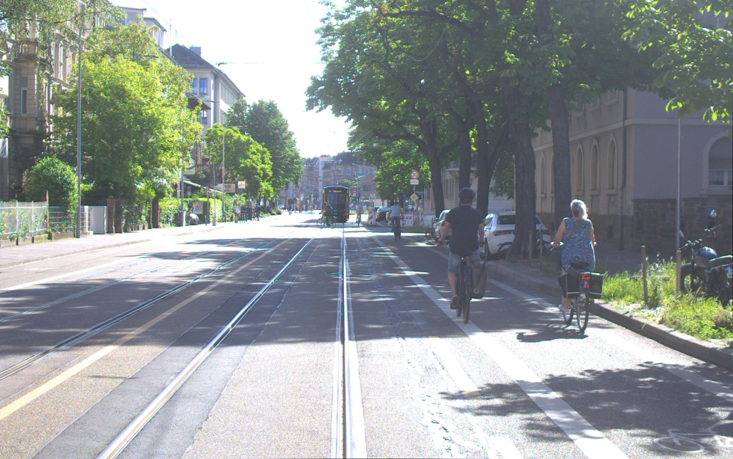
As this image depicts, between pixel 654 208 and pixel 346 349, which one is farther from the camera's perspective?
pixel 654 208

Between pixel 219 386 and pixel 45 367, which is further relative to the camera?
pixel 45 367

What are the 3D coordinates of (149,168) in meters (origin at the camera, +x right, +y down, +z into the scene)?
(-10.74, -3.00, 64.58)

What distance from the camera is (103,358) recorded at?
12.9 metres

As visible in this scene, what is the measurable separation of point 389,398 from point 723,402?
2834mm

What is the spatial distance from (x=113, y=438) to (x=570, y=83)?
27.4 m

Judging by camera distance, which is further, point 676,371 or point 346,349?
point 346,349

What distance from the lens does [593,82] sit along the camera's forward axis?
32938 mm

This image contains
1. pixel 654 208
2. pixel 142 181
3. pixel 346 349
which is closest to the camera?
pixel 346 349

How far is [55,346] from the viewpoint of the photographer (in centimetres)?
1407

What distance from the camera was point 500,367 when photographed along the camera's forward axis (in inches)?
502

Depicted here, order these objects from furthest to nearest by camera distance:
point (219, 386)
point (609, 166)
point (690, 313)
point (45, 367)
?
point (609, 166), point (690, 313), point (45, 367), point (219, 386)

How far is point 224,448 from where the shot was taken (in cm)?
832

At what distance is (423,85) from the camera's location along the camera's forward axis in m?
53.6

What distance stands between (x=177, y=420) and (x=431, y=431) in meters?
1.82

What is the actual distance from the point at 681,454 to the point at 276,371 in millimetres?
4644

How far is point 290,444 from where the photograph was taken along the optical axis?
835 centimetres

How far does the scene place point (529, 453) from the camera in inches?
327

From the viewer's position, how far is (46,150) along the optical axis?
212 ft

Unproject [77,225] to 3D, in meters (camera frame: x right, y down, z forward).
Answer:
(-11.74, -0.16, 53.19)

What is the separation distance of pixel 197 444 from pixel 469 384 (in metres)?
3.48

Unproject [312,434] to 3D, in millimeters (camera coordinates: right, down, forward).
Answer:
(-363, 1375, 8860)

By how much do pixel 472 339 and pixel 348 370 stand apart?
3.40m
